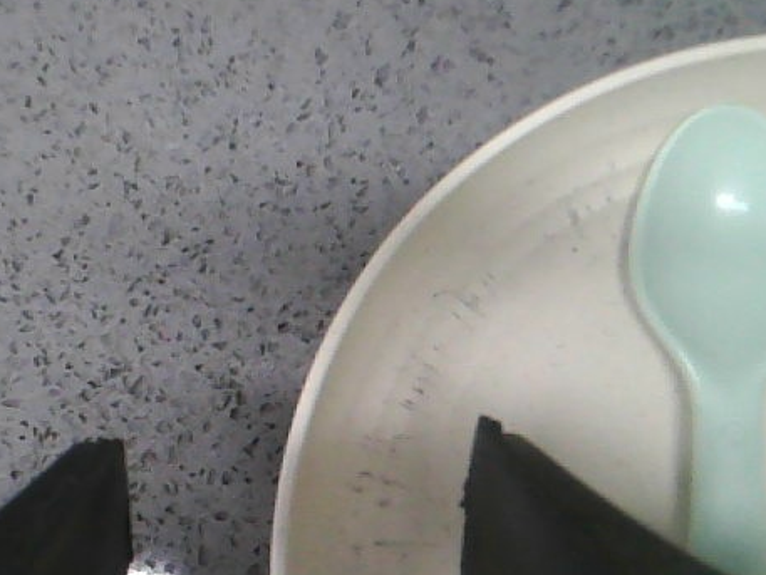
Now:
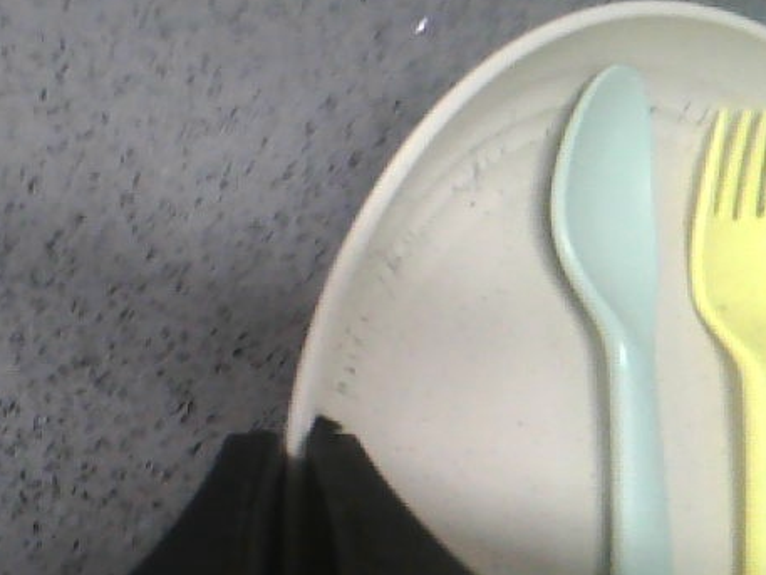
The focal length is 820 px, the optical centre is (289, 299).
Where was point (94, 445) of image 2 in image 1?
[140, 457]
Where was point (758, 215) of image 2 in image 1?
out of view
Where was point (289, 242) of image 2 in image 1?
[317, 189]
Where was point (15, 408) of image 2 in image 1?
[52, 434]
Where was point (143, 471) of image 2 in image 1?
[197, 481]
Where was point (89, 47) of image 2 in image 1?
[67, 40]
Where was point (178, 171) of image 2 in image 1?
[180, 143]
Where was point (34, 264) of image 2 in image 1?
[46, 279]
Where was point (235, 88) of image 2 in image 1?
[226, 37]
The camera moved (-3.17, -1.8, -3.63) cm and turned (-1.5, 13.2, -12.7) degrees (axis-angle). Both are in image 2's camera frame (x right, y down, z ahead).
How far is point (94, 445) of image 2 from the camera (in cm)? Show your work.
Same point in image 1: (140, 457)
Lens distortion: small
Without the rotation = (140, 457) rotated by (1.5, -13.2, 12.7) degrees = (-97, 385)
Shift in x = -97 - 94 = -191 px
Pixels from centre = -97 - 289 = -386 px
Depth = (focal length * move right - pixels from centre * move ahead) / shift = (820 * (-3.17) - (-386) * (-3.63)) / (-191) = (-2599.4 - 1401.18) / (-191) = -4000.58 / (-191) = 20.9 cm
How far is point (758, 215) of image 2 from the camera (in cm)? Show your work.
Same point in image 1: out of view, so can't triangulate
Estimated depth: about 18.5 cm
